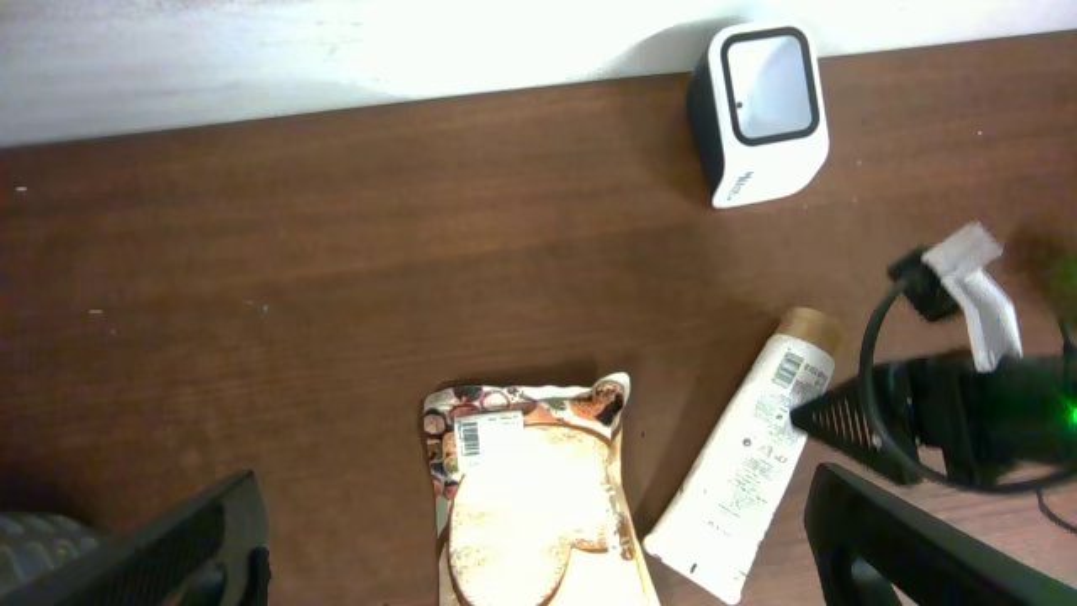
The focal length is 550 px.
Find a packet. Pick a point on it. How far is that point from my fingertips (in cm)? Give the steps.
Where the fingertips would meet: at (535, 498), depth ≈ 9.5 cm
Packet: at (535, 532), depth ≈ 37.4 cm
Ahead = object depth - fingertip depth = 37.4 - 9.5 = 27.9 cm
Right of the fingertips ≈ -0.2 cm
Down from the fingertips ≈ 12.3 cm
Total distance = sqrt(ahead^2 + right^2 + down^2) = sqrt(27.9^2 + (-0.2)^2 + 12.3^2) = 30.5 cm
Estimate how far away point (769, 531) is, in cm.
40.6
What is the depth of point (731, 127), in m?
0.416
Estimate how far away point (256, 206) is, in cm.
44.8
